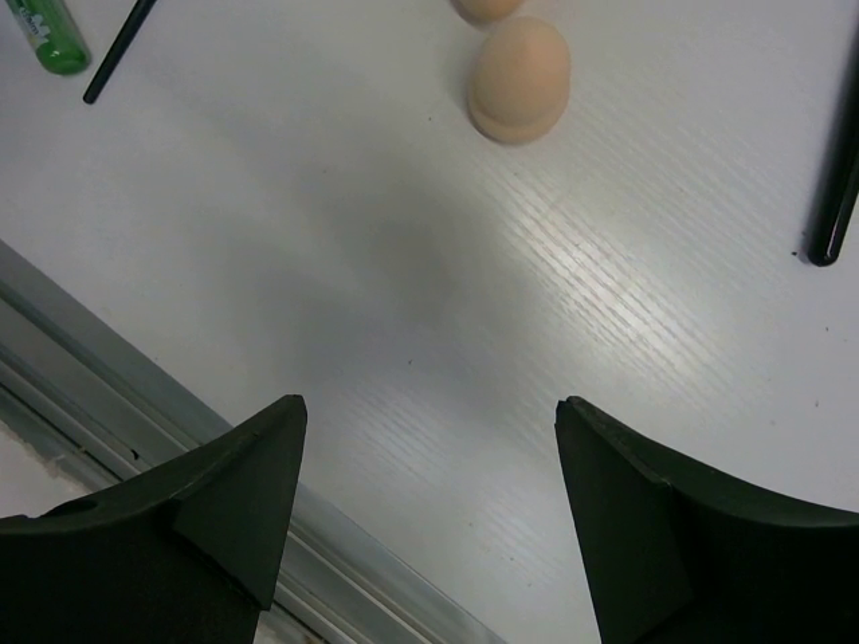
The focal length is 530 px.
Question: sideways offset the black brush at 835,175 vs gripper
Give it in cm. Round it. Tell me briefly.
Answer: That's 17 cm right.

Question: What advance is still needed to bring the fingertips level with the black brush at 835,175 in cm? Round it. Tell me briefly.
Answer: Close to 10 cm.

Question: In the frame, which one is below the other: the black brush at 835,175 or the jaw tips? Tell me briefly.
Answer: The jaw tips appear below the black brush at 835,175 in the frame.

